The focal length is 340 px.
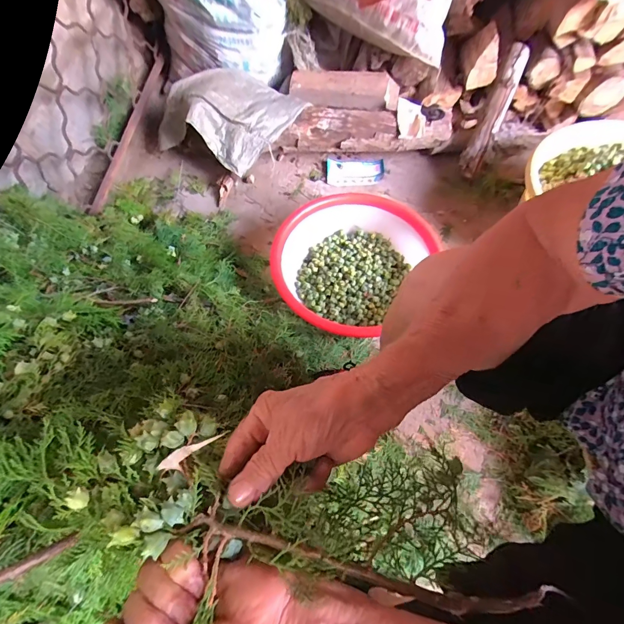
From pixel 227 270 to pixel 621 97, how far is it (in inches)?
45.39

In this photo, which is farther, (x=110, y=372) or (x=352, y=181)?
(x=352, y=181)

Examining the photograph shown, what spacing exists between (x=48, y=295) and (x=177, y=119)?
615mm

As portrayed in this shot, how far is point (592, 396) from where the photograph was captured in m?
0.33

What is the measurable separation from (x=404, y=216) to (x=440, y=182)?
0.28 meters

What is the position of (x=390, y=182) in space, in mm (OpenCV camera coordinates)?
(221, -367, 969)

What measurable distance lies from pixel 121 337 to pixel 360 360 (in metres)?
0.46

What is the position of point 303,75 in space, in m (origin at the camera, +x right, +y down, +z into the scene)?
(-0.023, -0.642, 0.932)

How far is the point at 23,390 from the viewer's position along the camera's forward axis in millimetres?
386

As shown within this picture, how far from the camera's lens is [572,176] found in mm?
787

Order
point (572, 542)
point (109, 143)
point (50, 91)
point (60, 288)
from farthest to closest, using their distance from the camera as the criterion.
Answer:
point (109, 143)
point (50, 91)
point (60, 288)
point (572, 542)

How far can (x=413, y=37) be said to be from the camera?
80.8 cm

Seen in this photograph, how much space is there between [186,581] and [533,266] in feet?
1.01

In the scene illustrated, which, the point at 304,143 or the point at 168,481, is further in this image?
the point at 304,143

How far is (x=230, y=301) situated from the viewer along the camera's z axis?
66.5 centimetres

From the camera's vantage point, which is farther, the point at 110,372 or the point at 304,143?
the point at 304,143

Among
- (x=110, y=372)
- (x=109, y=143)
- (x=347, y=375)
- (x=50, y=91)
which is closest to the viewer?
(x=347, y=375)

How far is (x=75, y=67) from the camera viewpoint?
2.829ft

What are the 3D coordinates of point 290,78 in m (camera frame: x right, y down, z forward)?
(-0.059, -0.645, 0.950)

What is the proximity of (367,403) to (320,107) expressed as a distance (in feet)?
2.95

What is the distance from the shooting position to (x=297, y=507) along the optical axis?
224mm

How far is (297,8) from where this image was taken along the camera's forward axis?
32.72 inches

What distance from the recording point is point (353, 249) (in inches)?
33.10
